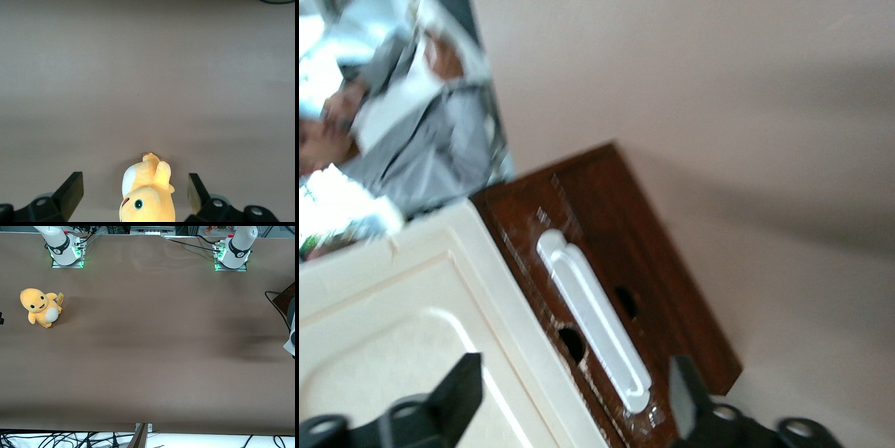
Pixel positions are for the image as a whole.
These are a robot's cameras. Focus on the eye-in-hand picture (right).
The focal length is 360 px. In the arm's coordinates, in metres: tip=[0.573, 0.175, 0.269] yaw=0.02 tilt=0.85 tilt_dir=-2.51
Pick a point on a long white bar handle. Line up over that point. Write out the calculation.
Long white bar handle: at (593, 321)
Going straight down, the gripper lands at: (792, 156)
Offset right in the image ≈ -0.092 m
Offset up in the image ≈ -0.149 m
Image right, in the arm's axes = (cos(yaw), sin(yaw)) = (cos(0.02), sin(0.02)) = (1.000, 0.020)
Image up, in the arm's axes = (-sin(yaw), cos(yaw)) = (-0.020, 1.000)
Move = offset right · image right + offset up · image up = -0.092 · (1.000, 0.020) + (-0.149) · (-0.020, 1.000) = (-0.089, -0.151) m
Target = tip + move = (0.573, 0.175) + (-0.089, -0.151) = (0.484, 0.024) m
Length of the move = √((-0.089)² + (-0.151)²) = 0.175 m
Lined up already (within 0.02 m)? 0.175 ≥ 0.02, so no
